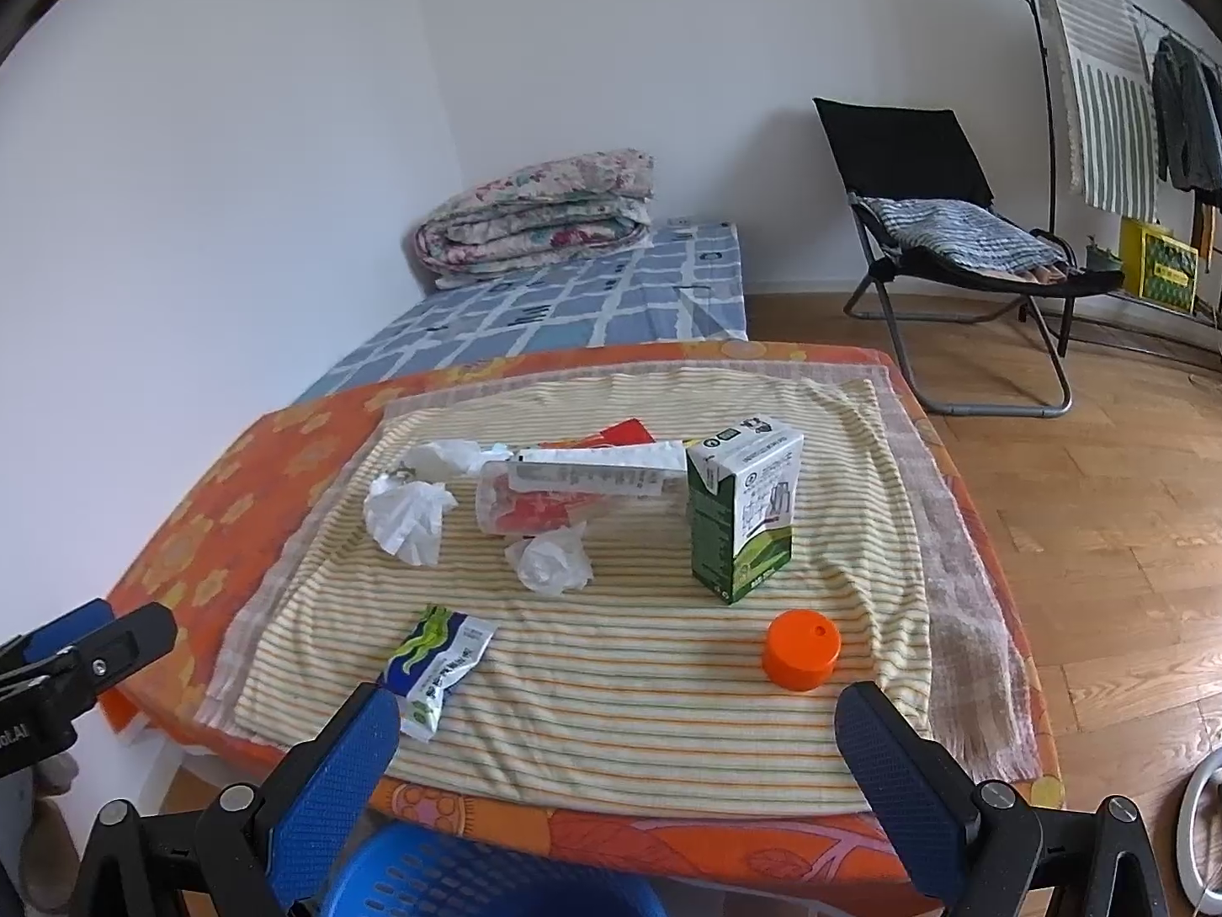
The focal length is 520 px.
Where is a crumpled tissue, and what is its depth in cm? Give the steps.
Pixel: (549, 563)
Endpoints: (516, 574), (585, 554)
Size in pixels = √((585 - 516)² + (574 - 554)²) = 72 px
True size ≈ 5.1 cm
Depth = focal length × true size / size in pixels = 520 × 5.1 / 72 = 36.8 cm
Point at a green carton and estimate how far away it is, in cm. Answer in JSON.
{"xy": [743, 511], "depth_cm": 28.9}
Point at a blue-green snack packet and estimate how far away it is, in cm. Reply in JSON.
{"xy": [438, 667], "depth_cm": 31.5}
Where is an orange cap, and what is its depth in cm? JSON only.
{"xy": [799, 650], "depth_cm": 27.6}
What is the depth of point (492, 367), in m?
0.734
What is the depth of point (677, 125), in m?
1.368
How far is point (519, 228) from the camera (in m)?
1.316
